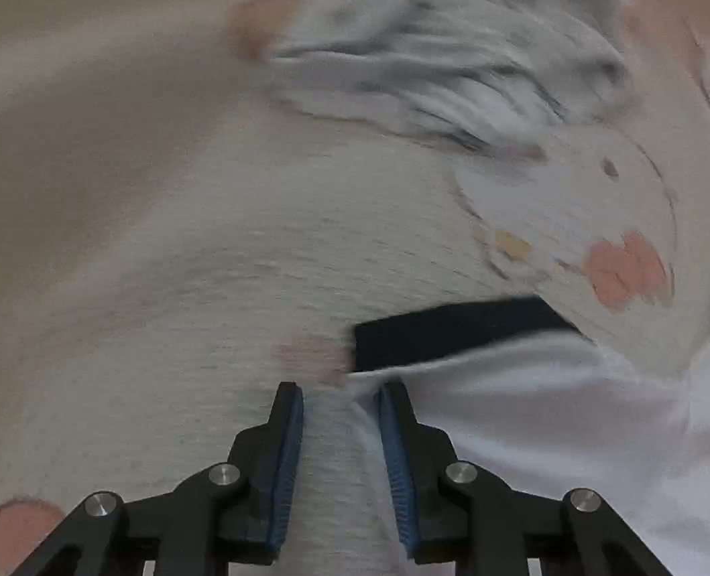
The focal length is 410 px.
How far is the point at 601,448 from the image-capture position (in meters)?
0.120

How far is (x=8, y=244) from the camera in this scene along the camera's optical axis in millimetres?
131

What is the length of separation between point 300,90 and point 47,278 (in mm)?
134

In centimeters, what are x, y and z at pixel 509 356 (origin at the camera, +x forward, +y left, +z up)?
(12.9, -5.1, -2.3)

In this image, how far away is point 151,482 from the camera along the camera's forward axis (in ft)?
0.371

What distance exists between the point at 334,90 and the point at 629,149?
15.1 centimetres

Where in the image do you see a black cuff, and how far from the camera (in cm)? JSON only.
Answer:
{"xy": [452, 333], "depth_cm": 13.2}

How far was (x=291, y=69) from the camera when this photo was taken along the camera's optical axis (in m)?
0.165

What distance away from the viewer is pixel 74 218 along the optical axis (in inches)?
5.53

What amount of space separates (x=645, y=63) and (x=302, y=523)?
1.083 ft

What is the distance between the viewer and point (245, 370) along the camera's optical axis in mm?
128

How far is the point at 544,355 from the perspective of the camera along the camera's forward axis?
0.425ft

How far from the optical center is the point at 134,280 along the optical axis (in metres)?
0.135

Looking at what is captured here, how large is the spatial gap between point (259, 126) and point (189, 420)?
11.9cm

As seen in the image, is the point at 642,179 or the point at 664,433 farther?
the point at 642,179

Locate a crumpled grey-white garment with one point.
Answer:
[452, 52]

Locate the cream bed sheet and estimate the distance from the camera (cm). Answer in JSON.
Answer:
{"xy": [76, 179], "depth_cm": 14.3}

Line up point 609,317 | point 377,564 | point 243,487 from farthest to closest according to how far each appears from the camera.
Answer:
point 609,317 → point 377,564 → point 243,487

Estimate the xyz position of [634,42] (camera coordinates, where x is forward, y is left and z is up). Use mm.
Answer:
(211, -208, 181)

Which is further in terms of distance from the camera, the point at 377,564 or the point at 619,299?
the point at 619,299
